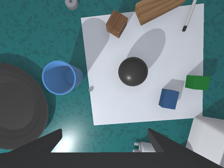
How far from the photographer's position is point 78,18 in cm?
25.4

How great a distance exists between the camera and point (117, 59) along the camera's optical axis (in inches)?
10.34

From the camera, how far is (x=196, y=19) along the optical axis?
9.65 inches

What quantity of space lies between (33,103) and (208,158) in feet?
1.488

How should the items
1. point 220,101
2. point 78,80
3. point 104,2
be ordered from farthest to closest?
point 220,101 > point 104,2 > point 78,80

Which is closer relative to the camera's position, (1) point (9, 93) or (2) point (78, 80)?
(2) point (78, 80)

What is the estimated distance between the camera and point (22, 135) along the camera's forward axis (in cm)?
28.7

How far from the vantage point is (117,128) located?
0.287 meters

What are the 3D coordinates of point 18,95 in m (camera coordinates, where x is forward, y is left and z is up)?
(0.280, 0.264, -0.032)

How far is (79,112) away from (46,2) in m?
0.300

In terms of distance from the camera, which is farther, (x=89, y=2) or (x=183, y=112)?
(x=183, y=112)

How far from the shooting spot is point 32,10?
25.5 cm

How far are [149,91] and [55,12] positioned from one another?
0.319m

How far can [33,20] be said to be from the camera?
0.258m

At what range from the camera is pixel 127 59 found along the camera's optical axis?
213 mm

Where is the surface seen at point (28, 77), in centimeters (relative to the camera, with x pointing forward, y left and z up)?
(25.8, 21.6, 1.7)

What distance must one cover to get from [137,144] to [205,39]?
332 mm

